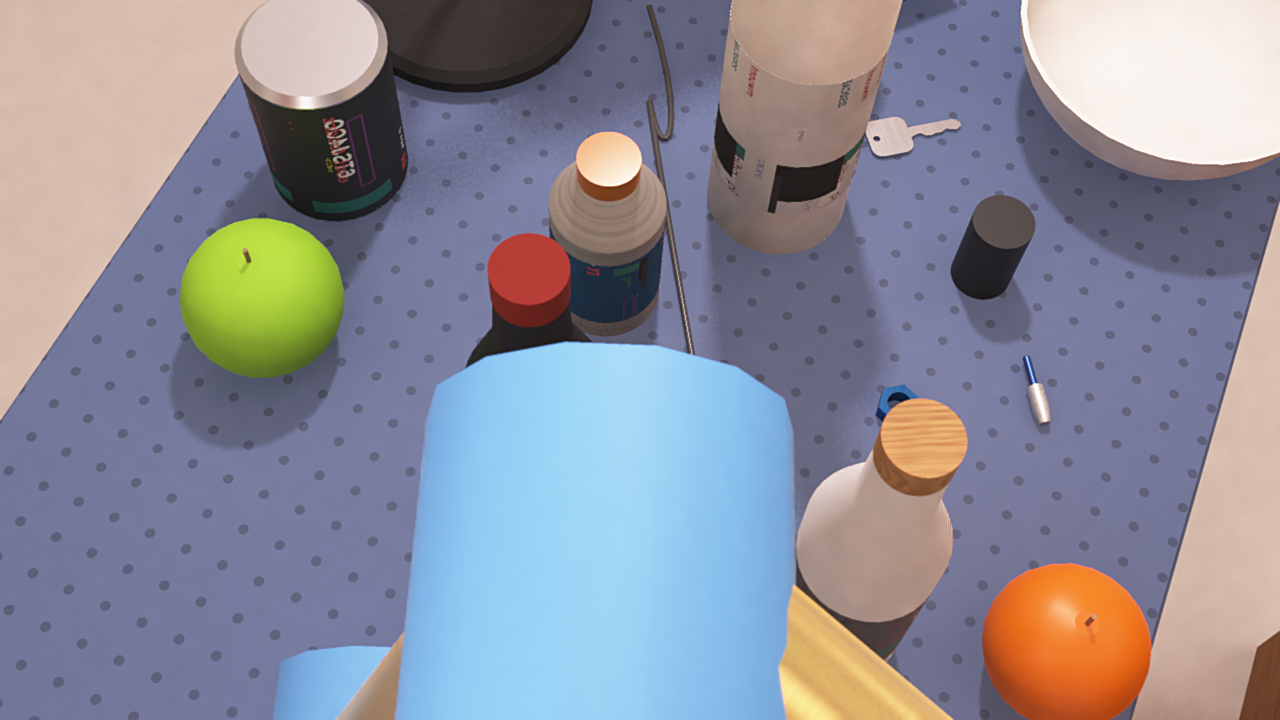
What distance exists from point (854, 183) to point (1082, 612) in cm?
28.5

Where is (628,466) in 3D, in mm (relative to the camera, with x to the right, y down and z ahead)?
(-3, 23, 339)

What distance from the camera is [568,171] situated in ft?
2.43

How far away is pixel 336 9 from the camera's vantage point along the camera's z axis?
763 millimetres

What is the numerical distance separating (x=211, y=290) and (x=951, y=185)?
0.40 meters

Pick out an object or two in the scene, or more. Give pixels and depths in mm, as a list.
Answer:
- bottle (884, 527): 573 mm

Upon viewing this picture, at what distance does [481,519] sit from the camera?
0.34 meters

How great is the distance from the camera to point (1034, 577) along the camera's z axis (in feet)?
2.29

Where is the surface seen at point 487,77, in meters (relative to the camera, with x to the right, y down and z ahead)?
(-0.085, -0.157, 0.864)

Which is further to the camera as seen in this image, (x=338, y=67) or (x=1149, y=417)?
(x=1149, y=417)

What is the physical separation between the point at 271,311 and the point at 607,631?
0.45m

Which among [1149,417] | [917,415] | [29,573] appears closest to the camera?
[917,415]

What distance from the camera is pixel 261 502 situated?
0.76 m

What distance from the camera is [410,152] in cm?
85.8

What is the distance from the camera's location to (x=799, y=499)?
30.42 inches

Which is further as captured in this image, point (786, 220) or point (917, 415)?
point (786, 220)

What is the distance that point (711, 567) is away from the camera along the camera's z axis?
33.6 cm

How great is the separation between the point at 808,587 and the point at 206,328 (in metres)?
0.32
